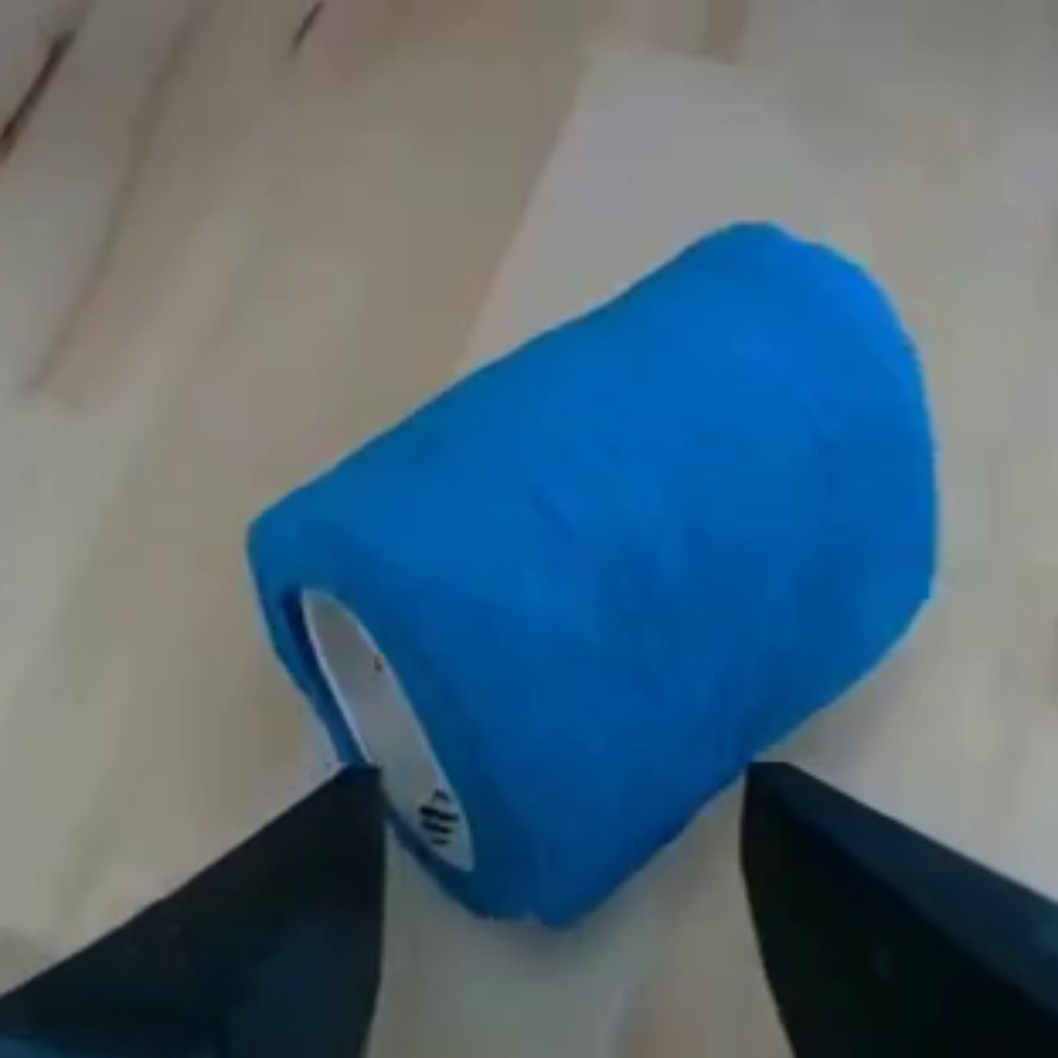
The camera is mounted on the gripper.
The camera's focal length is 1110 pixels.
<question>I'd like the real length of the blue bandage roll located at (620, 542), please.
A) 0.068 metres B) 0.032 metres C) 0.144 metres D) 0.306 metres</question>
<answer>A) 0.068 metres</answer>
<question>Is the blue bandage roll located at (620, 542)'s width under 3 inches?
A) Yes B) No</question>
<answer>A) Yes</answer>
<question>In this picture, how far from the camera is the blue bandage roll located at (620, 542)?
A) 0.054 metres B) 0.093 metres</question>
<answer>B) 0.093 metres</answer>
